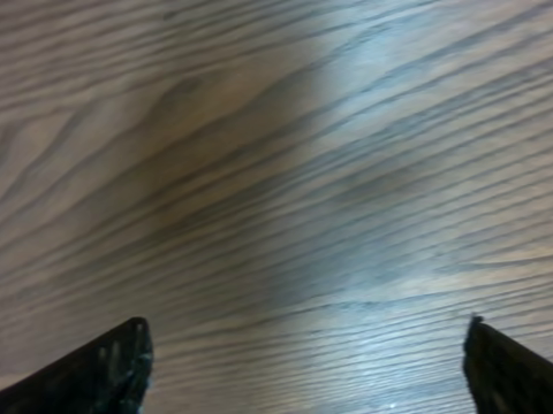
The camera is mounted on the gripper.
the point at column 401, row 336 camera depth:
19.8cm
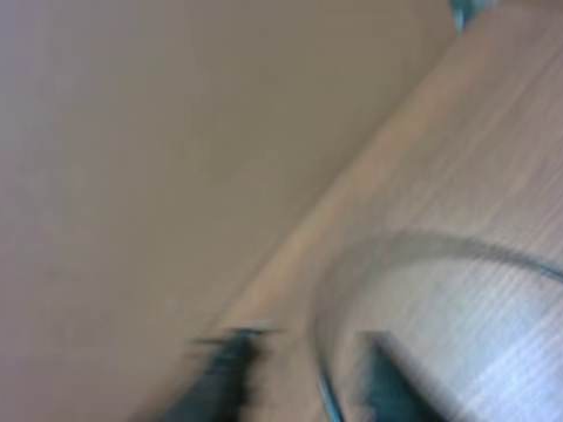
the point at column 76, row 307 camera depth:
57.5cm
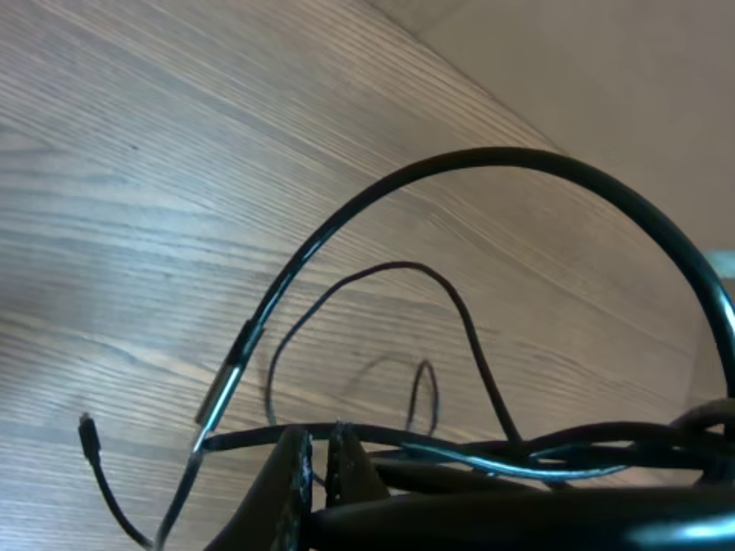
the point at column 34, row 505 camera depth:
33.4cm
